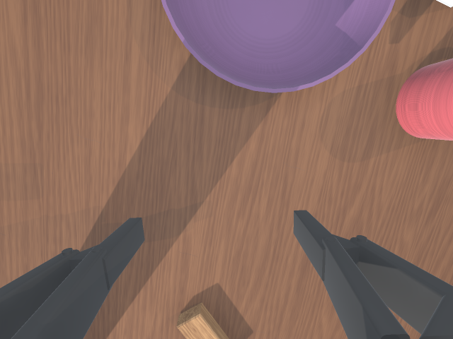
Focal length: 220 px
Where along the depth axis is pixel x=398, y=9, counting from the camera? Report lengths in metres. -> 0.208
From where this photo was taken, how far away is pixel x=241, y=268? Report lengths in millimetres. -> 261
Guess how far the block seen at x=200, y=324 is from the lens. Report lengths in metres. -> 0.253
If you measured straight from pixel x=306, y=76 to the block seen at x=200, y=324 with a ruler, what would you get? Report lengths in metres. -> 0.282
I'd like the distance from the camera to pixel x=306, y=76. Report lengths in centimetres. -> 19.0
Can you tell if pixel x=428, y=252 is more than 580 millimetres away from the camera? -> No
